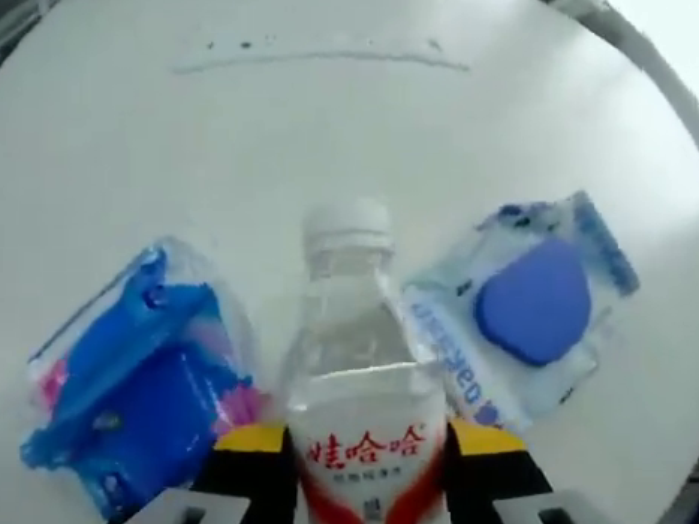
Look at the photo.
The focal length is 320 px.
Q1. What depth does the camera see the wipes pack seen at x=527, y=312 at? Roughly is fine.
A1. About 17 centimetres.

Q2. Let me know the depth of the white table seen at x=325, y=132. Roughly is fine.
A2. About 20 centimetres.

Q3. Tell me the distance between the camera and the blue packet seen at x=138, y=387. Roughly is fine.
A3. About 10 centimetres.

